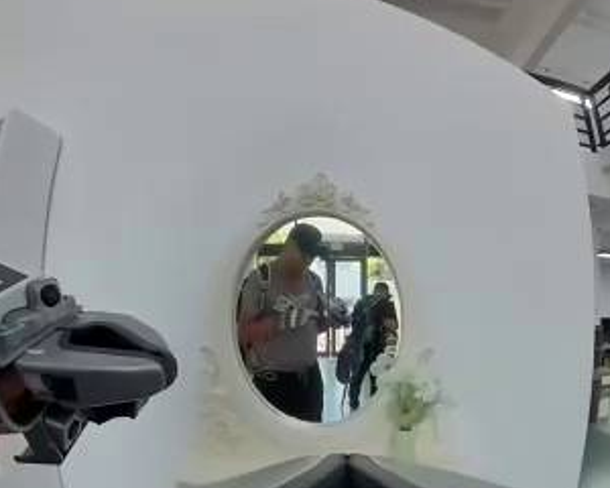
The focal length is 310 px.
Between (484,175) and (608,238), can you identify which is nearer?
(484,175)

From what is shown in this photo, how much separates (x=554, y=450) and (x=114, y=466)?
144.7 centimetres

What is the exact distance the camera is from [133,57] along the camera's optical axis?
3.446 feet

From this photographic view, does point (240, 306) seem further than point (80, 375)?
Yes

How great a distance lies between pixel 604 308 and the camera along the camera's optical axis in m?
3.86

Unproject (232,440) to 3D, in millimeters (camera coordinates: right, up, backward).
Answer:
(-216, -532, -744)

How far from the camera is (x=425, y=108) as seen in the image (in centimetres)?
90.3

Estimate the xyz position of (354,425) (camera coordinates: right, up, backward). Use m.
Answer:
(0.125, -0.486, -0.724)

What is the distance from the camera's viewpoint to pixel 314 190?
83.5 cm

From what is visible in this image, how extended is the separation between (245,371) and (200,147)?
66.7 cm

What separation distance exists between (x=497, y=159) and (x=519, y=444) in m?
0.91

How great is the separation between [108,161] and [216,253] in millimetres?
519

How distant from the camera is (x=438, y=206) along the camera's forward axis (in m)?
0.83

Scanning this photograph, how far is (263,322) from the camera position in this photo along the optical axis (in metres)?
0.83

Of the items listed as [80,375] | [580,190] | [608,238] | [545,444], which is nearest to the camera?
[80,375]

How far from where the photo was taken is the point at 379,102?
0.91m

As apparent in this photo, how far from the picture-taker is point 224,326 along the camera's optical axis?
819mm
